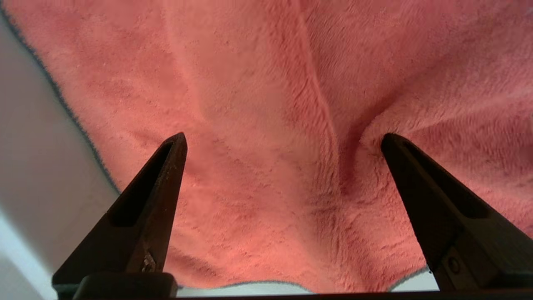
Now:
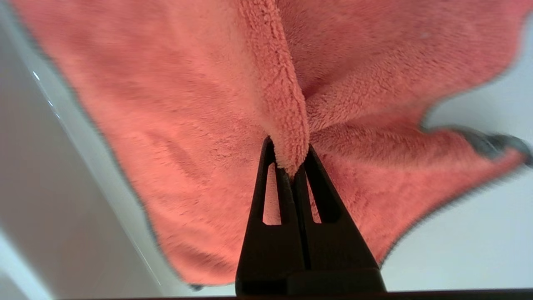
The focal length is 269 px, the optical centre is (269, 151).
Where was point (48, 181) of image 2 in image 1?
[54, 166]
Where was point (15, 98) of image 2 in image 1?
[19, 74]
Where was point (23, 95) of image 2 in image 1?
[27, 72]
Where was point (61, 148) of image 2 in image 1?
[69, 131]
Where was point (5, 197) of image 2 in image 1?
[9, 183]
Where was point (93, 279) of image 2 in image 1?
hidden
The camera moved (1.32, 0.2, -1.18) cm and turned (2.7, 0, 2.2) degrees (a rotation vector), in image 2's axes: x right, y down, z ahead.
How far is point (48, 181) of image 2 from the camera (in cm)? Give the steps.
Match in image 1: (54, 166)
Lens distortion: small
Corrected for the turn = (54, 166) rotated by (-2.7, 0, -2.2) degrees = (54, 187)
Shift in x = 54 - 48 = 6 px, too small to triangulate
Estimated depth ≈ 15.3 cm
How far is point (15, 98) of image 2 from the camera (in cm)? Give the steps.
Match in image 1: (19, 74)
Lens distortion: small
Corrected for the turn = (19, 74) rotated by (-2.7, 0, -2.2) degrees = (19, 97)
Shift in x = 19 - 15 = 4 px, too small to triangulate
Estimated depth ≈ 14.5 cm
